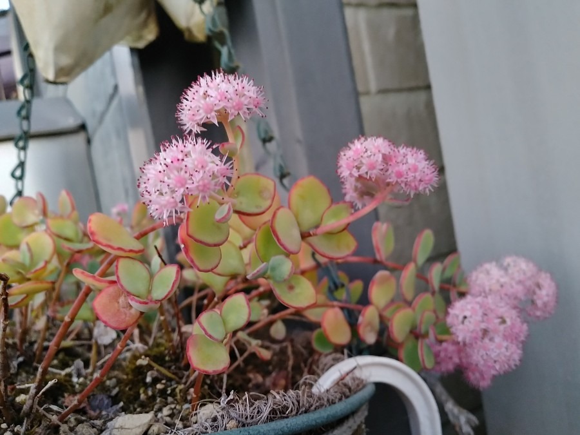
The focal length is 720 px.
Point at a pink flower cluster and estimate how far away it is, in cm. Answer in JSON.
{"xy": [494, 319], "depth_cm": 36.0}
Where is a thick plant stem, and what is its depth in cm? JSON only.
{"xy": [71, 318], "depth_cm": 31.0}
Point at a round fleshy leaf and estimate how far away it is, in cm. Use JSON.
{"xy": [113, 236], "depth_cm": 29.1}
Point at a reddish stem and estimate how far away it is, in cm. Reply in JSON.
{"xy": [100, 373], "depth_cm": 30.3}
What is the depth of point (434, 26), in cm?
47.4
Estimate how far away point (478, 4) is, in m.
0.441
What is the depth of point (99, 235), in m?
0.285
